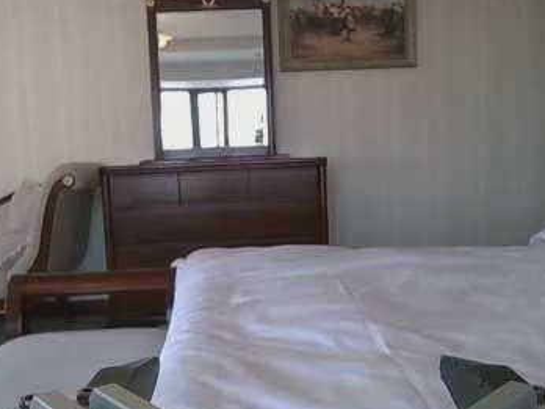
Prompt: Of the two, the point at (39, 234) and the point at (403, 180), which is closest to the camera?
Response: point at (39, 234)

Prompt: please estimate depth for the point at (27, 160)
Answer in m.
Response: 3.58

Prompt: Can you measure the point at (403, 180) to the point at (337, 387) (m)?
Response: 3.16

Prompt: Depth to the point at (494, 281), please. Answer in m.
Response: 1.18

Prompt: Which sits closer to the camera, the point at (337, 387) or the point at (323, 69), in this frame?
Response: point at (337, 387)

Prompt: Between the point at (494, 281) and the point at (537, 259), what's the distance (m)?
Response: 0.34

